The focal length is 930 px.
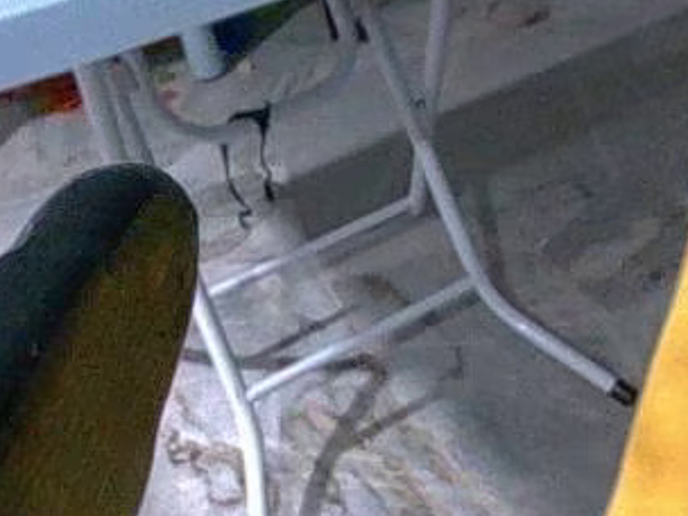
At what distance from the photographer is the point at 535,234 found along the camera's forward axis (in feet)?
4.38

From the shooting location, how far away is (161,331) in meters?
0.09

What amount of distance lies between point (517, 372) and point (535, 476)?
0.16 m

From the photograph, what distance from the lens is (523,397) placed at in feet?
3.69

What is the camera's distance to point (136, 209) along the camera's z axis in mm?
90

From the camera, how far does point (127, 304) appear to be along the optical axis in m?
0.08

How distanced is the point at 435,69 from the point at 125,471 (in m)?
1.00

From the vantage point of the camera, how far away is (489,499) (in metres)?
1.03

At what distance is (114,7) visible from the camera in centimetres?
54.3

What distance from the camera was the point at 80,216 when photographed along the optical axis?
0.280ft

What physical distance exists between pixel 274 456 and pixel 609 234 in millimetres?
568

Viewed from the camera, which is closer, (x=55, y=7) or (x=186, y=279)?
(x=186, y=279)

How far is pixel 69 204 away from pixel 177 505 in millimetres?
1080

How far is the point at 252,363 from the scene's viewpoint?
1.26 m

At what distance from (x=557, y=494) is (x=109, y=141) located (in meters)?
0.60

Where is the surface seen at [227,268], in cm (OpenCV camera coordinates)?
(-17.5, 1.3, 141.2)

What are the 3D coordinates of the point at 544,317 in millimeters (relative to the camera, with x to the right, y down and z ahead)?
(267, 79, 1207)

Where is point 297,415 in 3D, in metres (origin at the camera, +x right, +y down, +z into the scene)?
(-0.057, 0.196, 1.183)

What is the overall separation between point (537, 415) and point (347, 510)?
24.9 cm
